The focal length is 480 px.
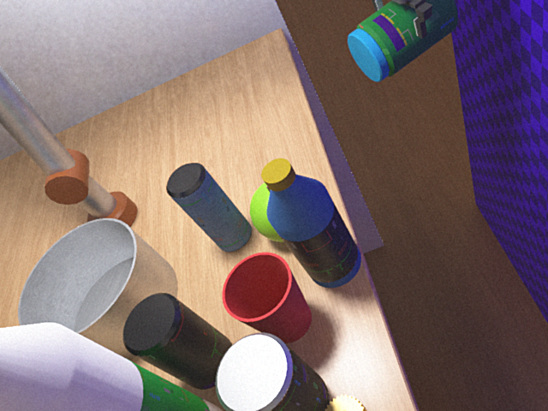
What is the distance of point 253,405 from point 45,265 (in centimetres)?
39.8

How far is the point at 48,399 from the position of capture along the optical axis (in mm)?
321

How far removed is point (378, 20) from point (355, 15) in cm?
194.3

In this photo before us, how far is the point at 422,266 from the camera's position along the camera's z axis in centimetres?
145.8

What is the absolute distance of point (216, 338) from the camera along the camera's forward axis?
527mm

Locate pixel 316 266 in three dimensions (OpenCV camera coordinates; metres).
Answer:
(0.047, 0.067, 0.519)

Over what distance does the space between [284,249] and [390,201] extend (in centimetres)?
110.7

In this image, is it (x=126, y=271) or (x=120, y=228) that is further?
(x=126, y=271)

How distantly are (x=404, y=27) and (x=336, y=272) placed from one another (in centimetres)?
33.5

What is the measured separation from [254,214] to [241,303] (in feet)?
0.38

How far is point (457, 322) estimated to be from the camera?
4.317ft

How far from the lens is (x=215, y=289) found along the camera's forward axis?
0.63m

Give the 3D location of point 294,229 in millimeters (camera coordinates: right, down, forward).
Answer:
(20, 24, 466)

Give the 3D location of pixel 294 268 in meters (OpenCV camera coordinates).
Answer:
(0.027, 0.079, 0.595)

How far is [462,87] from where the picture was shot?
1114mm

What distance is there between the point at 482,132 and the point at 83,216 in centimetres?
88.3

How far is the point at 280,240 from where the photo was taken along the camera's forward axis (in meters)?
0.59

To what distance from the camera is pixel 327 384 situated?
1.619 ft

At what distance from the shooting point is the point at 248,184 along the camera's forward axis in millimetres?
718
